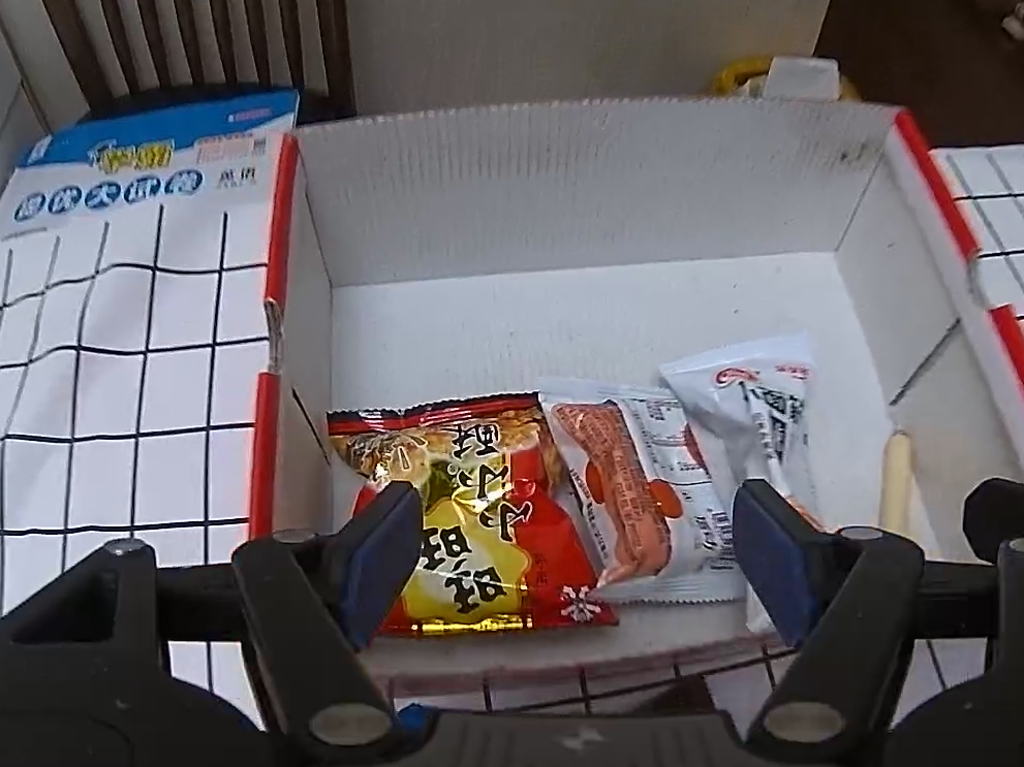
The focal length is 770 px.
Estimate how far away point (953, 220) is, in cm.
29.9
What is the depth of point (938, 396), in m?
0.32
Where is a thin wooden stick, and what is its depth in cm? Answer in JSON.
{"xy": [895, 477], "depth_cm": 33.2}
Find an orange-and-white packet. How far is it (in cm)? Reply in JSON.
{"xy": [640, 492], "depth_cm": 27.9}
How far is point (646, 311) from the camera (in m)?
0.39
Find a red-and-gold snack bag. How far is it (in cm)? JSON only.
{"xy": [474, 513], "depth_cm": 27.7}
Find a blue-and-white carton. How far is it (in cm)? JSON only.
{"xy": [154, 172], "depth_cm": 81.0}
